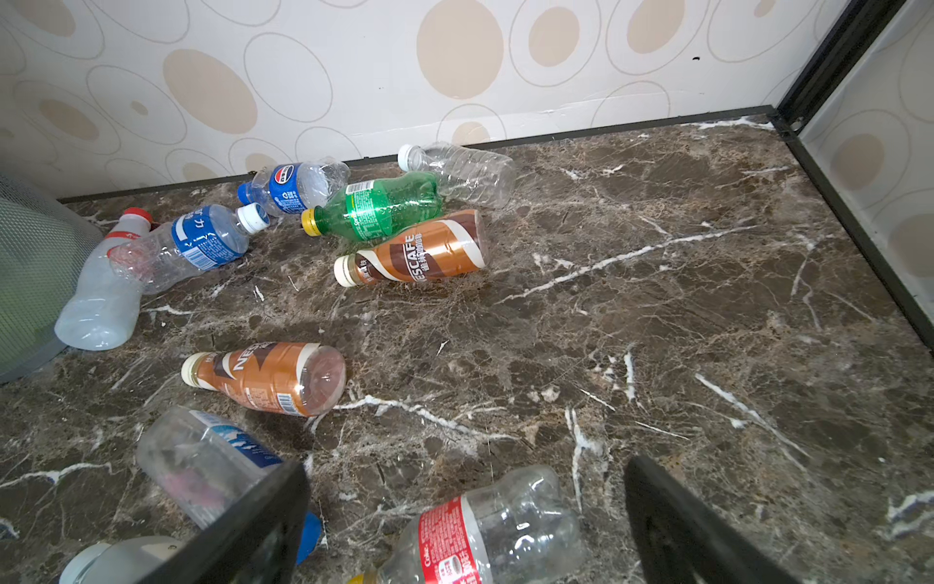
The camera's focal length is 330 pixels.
Does moving the yellow cap at (x=309, y=224) to where the red label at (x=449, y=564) is mean moving it farther from the camera or closer to the camera?
closer

Which one, the green bottle at (x=384, y=205) or the red-capped white bottle at (x=95, y=325), is farther from the gripper's fingertips?
the red-capped white bottle

If the robot picked up the red label, which horizontal direction would it need to carry it to reach the red-capped white bottle at (x=95, y=325)?
left

Which horizontal direction, as seen in the wrist camera image, should the yellow cap at (x=309, y=224) be moved so it's aligned with the gripper?
right

Determine whether the green bottle at (x=384, y=205) is down or up from the red label in the image.
up

